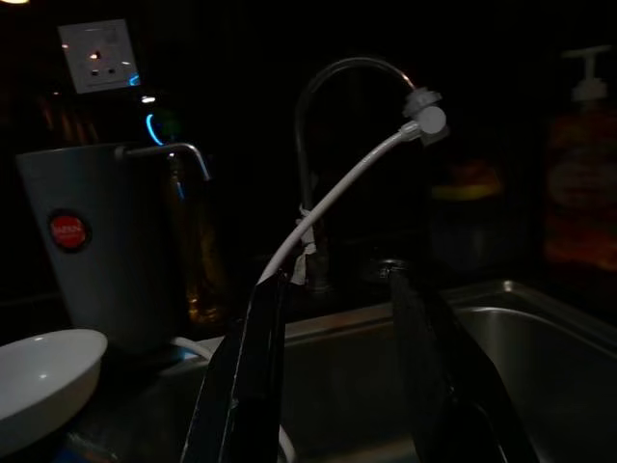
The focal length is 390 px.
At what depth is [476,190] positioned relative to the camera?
1.729ft

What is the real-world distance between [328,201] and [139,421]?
311 millimetres

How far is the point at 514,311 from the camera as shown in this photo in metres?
0.48

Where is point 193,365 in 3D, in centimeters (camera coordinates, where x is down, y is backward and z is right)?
(17.0, -46.8, -14.0)

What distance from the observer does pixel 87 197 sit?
394 mm

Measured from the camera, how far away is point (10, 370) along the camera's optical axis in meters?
0.39

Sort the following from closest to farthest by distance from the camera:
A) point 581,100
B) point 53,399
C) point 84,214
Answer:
point 53,399
point 84,214
point 581,100

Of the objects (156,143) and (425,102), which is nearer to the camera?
(425,102)

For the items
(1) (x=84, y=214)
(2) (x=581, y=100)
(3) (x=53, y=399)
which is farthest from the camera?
(2) (x=581, y=100)

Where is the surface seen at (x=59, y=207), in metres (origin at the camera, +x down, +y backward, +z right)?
(-0.017, -0.392, -0.253)

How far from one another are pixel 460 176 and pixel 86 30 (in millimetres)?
524

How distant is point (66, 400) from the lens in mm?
316

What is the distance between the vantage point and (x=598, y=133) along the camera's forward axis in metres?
0.46

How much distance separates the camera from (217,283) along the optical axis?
1.684ft

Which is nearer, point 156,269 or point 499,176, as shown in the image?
point 156,269

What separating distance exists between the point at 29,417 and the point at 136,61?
1.372ft

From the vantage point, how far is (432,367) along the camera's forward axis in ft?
0.23

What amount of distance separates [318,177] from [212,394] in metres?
0.49

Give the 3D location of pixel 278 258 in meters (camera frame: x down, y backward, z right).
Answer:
(0.036, -0.408, -0.033)

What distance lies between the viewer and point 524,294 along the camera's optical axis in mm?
506

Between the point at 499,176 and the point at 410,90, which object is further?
the point at 499,176

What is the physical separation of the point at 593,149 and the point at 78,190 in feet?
1.90

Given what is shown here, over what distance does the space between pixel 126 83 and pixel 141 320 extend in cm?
30.6
